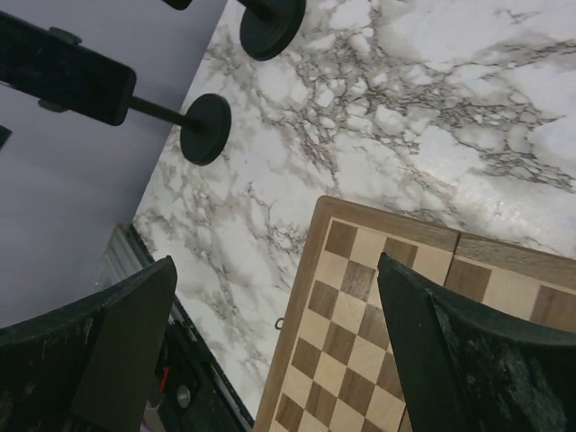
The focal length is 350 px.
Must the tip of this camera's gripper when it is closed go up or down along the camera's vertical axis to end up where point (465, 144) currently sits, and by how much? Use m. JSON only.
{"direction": "up", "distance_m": 0.083}

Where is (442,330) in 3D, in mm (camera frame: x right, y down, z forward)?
(36, 26, 82)

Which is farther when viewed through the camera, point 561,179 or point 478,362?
point 561,179

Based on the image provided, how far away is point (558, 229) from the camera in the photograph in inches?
9.92

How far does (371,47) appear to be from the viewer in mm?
378

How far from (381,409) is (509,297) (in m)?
0.14

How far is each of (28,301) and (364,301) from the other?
690mm

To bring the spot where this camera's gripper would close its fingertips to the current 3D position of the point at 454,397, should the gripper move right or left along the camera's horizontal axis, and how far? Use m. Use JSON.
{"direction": "right", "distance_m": 0.042}

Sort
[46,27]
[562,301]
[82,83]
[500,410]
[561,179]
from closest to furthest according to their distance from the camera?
1. [500,410]
2. [562,301]
3. [561,179]
4. [82,83]
5. [46,27]

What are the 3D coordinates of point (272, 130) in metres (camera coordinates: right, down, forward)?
(-0.024, -0.114, 0.460)

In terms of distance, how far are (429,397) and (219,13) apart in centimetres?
68.1

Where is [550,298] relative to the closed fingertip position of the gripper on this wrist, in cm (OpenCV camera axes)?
(17.7, 3.3, 8.1)

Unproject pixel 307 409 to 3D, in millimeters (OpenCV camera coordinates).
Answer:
(16, 185, 339)

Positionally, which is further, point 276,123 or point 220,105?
point 220,105

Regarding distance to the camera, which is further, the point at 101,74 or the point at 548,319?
the point at 101,74

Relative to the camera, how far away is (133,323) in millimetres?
110

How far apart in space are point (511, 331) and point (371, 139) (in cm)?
31.3

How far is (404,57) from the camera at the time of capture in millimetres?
351

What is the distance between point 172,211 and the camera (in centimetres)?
58.9

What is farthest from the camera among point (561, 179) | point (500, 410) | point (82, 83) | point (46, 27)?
point (46, 27)

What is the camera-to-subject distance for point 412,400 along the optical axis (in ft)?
0.34

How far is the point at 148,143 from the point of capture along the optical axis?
658 millimetres

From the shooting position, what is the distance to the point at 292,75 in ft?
1.47

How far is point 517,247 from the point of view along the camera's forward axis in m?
0.25

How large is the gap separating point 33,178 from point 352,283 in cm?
55.5

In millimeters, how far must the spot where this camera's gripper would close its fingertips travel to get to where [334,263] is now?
201

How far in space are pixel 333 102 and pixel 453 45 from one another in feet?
0.43
